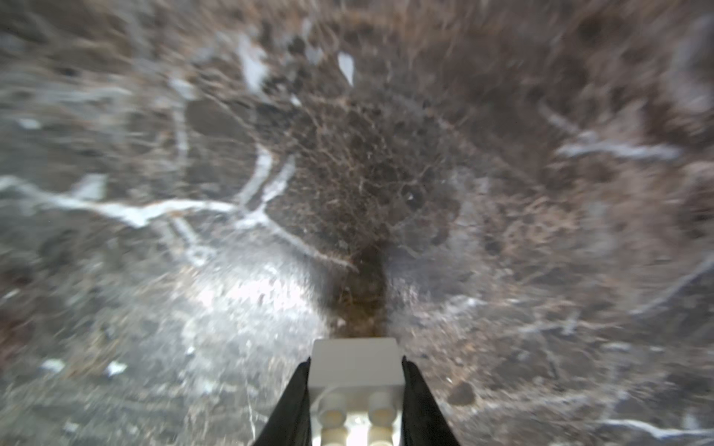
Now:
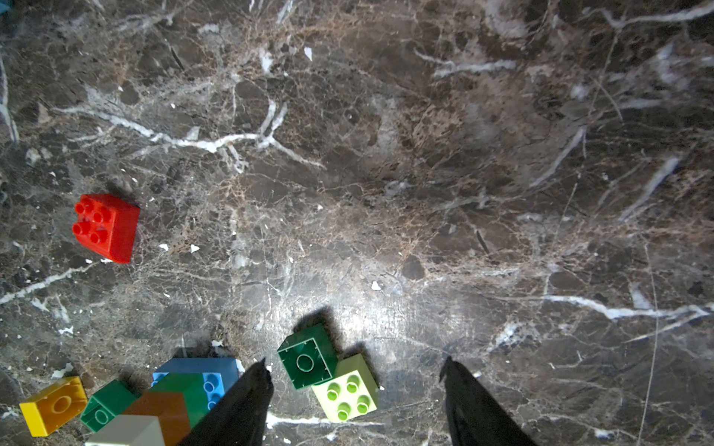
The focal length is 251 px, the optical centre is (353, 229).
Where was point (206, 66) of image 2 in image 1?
[107, 50]
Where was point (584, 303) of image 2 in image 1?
[637, 426]
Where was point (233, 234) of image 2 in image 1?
[190, 352]
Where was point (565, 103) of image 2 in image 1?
[711, 220]
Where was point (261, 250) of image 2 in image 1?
[241, 373]
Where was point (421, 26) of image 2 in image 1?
[563, 62]
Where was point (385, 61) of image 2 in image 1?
[487, 111]
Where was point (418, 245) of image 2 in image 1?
[475, 372]
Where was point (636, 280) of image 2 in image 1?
[695, 406]
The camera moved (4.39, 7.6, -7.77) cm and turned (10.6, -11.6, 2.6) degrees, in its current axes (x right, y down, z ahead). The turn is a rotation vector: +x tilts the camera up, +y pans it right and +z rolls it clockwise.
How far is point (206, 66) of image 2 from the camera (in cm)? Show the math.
Same point in image 1: (107, 50)
Lens distortion: small, but non-square pixels can throw off triangulation
Depth ≈ 18.0 cm
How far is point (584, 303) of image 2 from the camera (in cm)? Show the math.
Same point in image 1: (637, 426)
Lens distortion: small, but non-square pixels can throw off triangulation
Depth ≈ 16.7 cm
